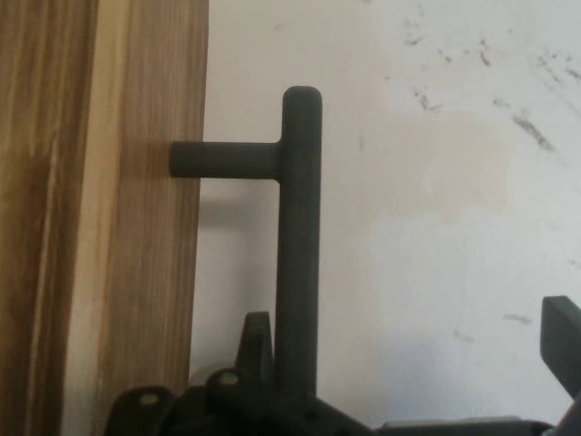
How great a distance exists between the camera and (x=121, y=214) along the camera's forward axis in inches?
6.81

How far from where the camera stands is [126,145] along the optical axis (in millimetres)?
176

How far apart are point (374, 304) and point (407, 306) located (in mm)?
14

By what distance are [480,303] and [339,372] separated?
0.228 feet

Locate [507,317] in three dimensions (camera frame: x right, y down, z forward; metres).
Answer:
(0.095, 0.044, 0.271)

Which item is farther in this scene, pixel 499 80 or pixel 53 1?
pixel 499 80

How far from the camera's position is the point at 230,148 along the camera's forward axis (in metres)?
0.224

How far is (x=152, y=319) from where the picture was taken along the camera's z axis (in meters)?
0.209

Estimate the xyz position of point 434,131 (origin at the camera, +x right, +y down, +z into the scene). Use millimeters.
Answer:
(67, -40, 287)

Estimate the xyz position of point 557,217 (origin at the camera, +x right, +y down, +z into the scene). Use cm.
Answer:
(11.9, 0.0, 27.7)

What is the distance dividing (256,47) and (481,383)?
18.5 cm

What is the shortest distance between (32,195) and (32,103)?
2.4cm

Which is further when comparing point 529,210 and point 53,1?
point 529,210

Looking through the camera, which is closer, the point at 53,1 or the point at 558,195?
the point at 53,1

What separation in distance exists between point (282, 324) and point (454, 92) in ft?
0.487

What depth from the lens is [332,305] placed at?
10.83 inches

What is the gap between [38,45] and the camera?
160 millimetres

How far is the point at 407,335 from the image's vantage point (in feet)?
0.891

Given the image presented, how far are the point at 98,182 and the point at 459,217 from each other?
0.562 ft

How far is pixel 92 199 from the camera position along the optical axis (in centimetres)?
16.5

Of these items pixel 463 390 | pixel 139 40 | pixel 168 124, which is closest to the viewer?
pixel 139 40

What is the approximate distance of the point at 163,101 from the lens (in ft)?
0.702

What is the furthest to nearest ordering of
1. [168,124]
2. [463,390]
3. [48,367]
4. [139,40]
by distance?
[463,390]
[168,124]
[139,40]
[48,367]
